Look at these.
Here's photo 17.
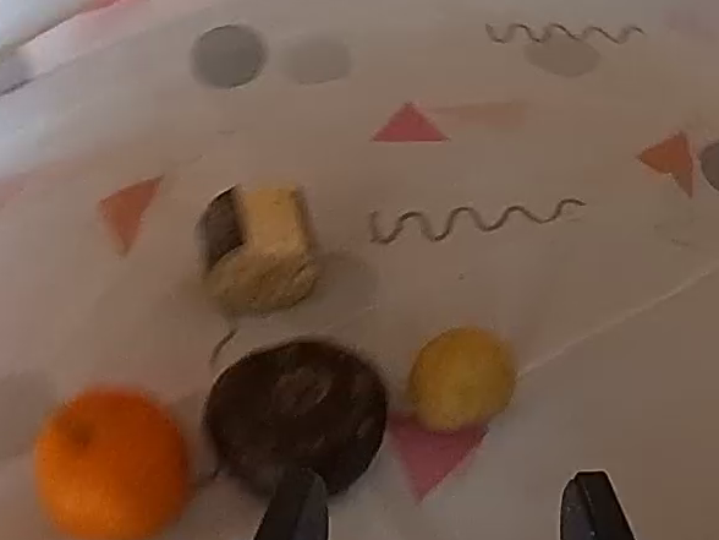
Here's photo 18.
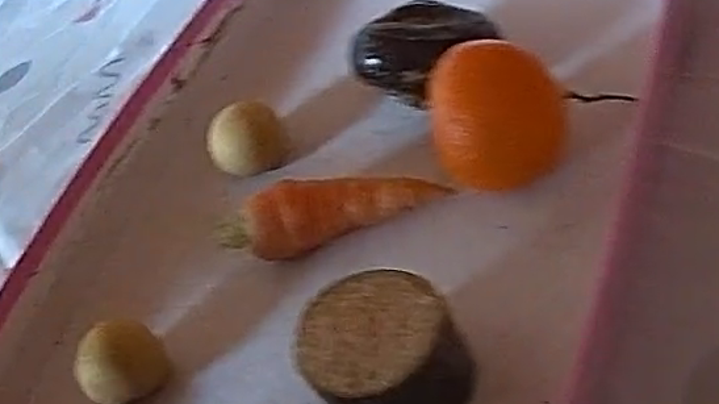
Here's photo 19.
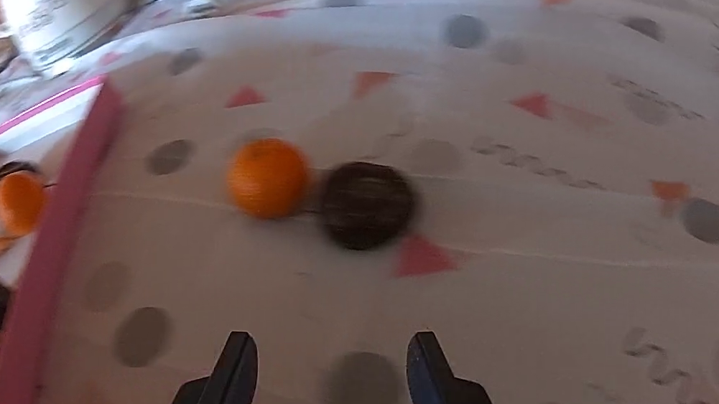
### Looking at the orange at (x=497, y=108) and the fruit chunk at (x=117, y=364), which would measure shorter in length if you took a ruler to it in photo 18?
the fruit chunk

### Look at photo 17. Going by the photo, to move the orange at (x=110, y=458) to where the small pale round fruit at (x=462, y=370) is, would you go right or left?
right

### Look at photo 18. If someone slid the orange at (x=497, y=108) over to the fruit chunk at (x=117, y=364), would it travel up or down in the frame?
down

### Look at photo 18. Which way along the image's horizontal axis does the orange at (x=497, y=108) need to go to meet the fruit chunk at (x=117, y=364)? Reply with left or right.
left

